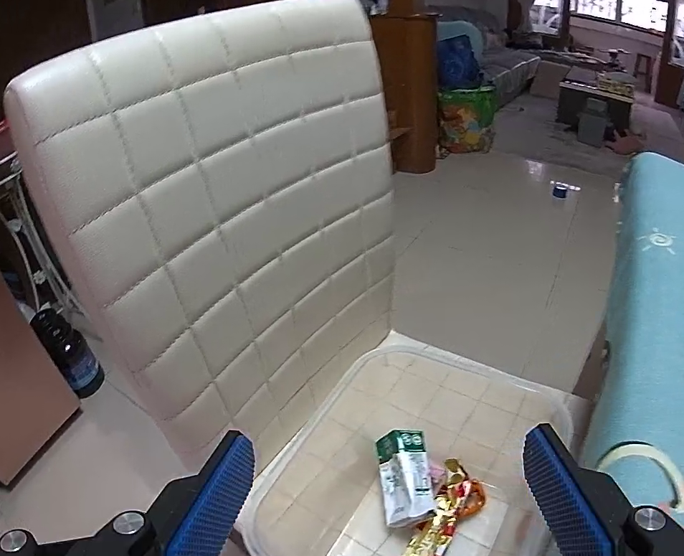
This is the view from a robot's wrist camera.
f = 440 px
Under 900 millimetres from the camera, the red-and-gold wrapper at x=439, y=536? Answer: yes
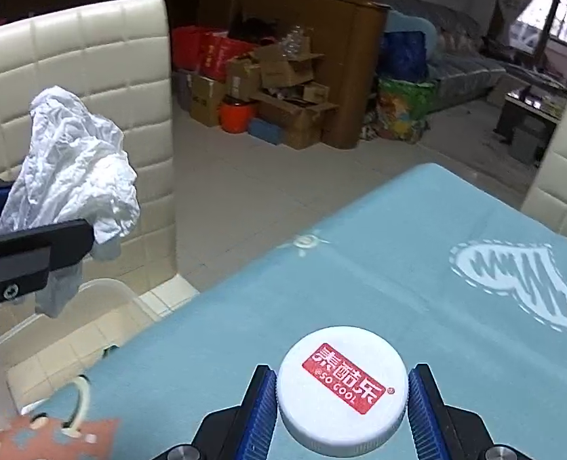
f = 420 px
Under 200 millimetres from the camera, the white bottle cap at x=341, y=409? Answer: yes
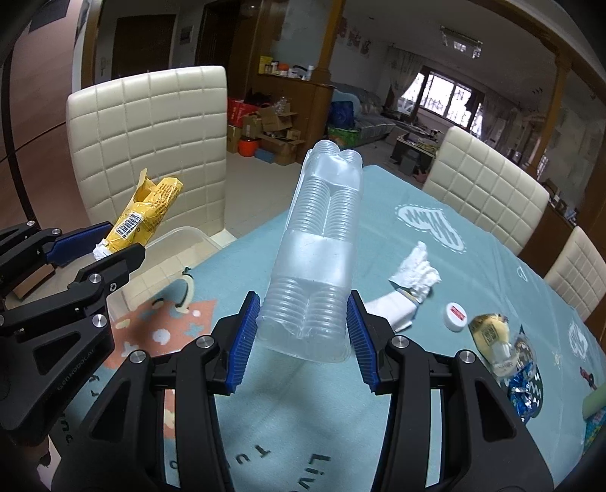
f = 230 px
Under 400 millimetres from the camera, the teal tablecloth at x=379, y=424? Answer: yes
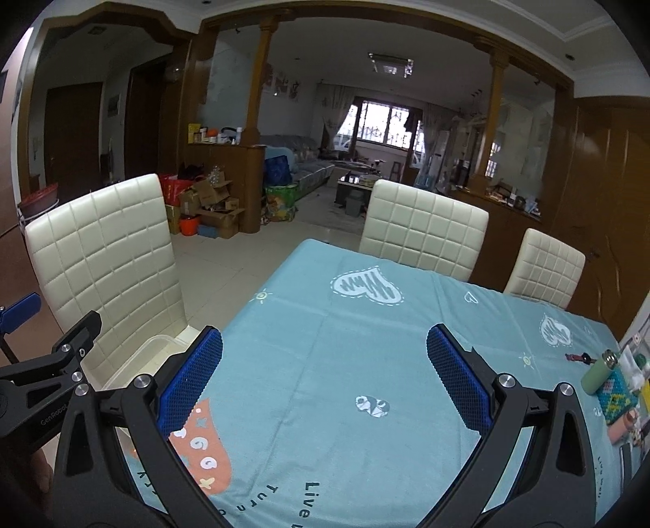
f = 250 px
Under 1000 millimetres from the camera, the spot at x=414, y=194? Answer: yes
